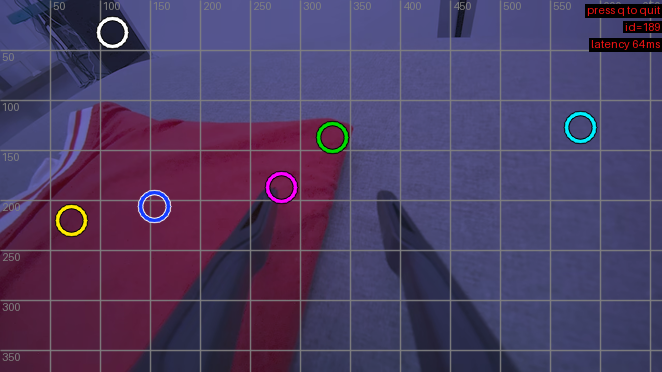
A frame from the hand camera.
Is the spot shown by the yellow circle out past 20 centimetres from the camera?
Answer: No.
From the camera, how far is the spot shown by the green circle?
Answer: About 14.2 centimetres.
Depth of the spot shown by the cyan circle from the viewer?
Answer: About 13.8 centimetres.
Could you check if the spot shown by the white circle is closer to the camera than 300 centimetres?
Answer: Yes.
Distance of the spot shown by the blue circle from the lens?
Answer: About 12.9 centimetres.
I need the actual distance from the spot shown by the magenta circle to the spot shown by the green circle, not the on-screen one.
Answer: About 4.1 centimetres.
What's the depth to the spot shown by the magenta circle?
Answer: About 12.5 centimetres.
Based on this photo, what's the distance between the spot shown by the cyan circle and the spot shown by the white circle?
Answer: About 232.7 centimetres.
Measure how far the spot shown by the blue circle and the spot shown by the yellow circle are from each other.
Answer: About 5.3 centimetres.
